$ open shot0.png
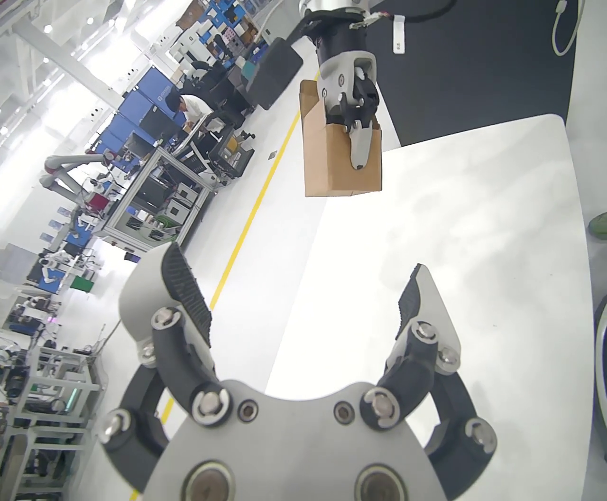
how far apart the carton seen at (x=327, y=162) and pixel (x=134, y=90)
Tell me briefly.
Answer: Approximately 8.3 metres.
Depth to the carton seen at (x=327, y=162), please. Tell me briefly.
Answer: Roughly 0.3 metres.
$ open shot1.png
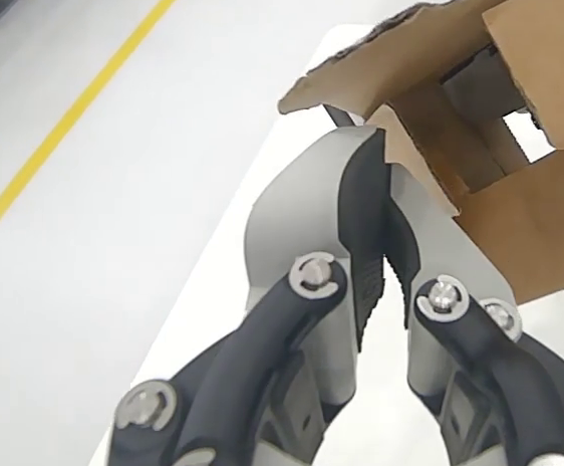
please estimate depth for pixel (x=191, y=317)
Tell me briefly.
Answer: Looks like 0.6 metres.
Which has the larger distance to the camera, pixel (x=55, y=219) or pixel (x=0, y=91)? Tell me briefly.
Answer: Pixel (x=0, y=91) is farther.
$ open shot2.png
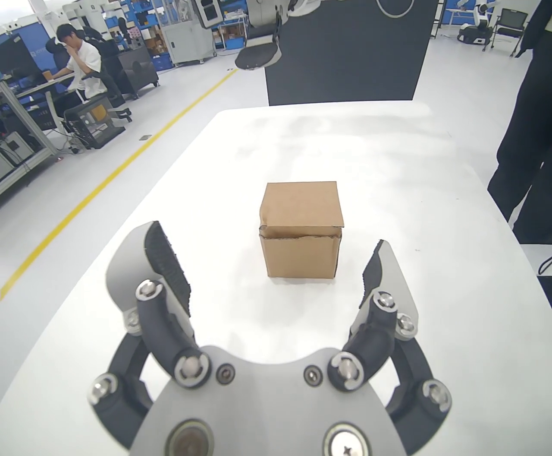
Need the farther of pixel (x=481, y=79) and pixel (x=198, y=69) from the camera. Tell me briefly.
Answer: I'd go with pixel (x=198, y=69).
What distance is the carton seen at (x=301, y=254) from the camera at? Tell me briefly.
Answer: It's roughly 0.2 metres from the lens.
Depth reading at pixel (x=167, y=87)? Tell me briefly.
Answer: The depth is 3.8 metres.
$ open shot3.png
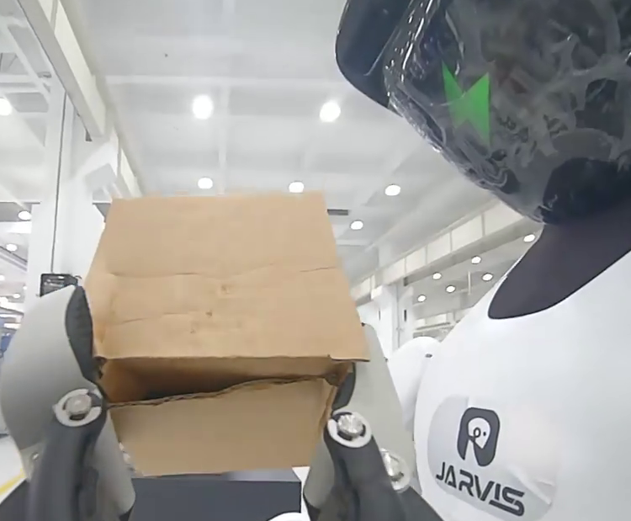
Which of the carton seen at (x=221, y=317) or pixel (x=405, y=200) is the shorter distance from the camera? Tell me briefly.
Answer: It looks like the carton seen at (x=221, y=317) is nearer.
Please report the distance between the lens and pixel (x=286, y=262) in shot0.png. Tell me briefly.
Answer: 1.8 metres, roughly.
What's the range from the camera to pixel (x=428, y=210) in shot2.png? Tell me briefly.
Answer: Maybe 0.3 metres.
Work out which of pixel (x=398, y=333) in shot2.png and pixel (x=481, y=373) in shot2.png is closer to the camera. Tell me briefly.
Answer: Pixel (x=398, y=333) in shot2.png is nearer the lens.
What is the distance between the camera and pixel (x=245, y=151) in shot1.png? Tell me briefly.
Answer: It's 1.6 metres away.
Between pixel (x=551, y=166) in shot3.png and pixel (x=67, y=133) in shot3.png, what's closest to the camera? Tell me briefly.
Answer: It looks like pixel (x=551, y=166) in shot3.png is nearer.
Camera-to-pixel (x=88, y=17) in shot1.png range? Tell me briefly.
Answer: It's 2.4 metres away.
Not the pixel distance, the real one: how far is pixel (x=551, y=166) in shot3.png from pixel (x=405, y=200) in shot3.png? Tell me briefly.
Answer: Roughly 9.3 metres in a straight line.
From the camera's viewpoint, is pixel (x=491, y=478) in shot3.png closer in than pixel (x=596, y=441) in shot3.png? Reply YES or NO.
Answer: NO
